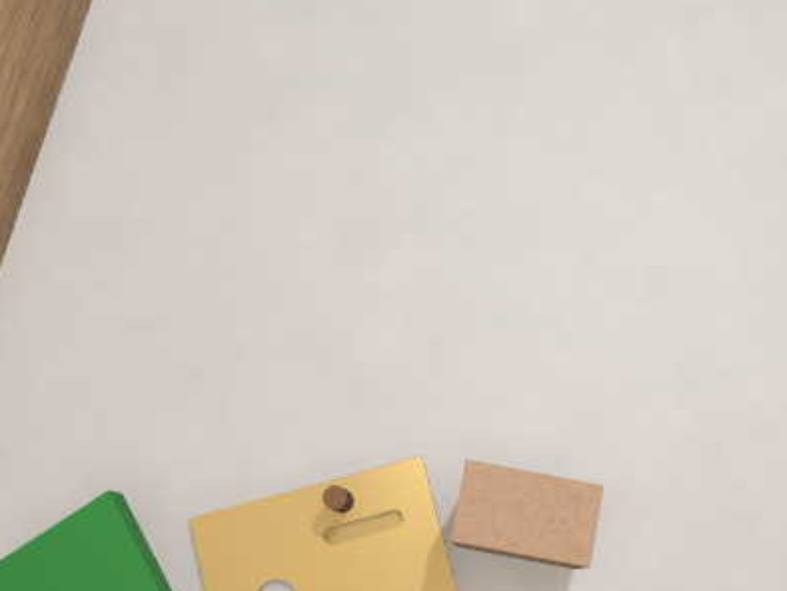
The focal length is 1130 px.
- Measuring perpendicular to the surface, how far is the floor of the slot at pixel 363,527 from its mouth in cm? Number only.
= 0.8
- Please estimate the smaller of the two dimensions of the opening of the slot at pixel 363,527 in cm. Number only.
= 1.5
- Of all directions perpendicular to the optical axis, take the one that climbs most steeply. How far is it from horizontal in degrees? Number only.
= 15
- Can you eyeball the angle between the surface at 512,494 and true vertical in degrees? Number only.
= 90
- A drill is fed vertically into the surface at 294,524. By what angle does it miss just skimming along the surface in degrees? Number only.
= 90
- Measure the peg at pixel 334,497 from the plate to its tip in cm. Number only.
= 5.0
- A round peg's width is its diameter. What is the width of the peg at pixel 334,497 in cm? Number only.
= 1.9
